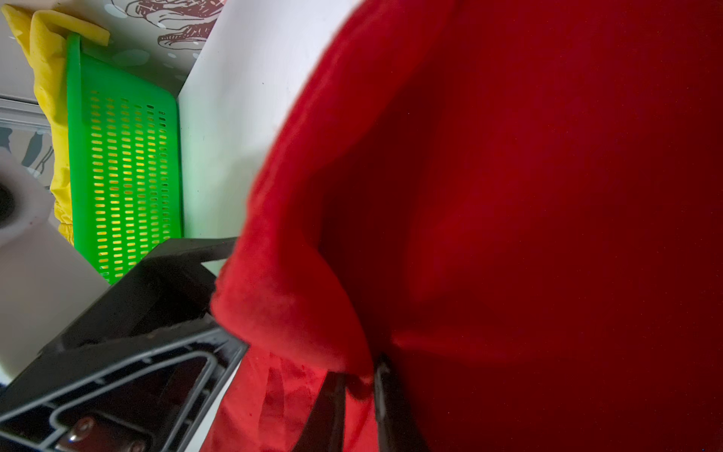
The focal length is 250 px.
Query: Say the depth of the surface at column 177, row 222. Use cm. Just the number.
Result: 34.7
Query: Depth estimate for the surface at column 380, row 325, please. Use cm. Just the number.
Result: 9.0
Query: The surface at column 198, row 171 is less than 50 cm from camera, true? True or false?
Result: true
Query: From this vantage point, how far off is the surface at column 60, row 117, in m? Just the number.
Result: 0.256
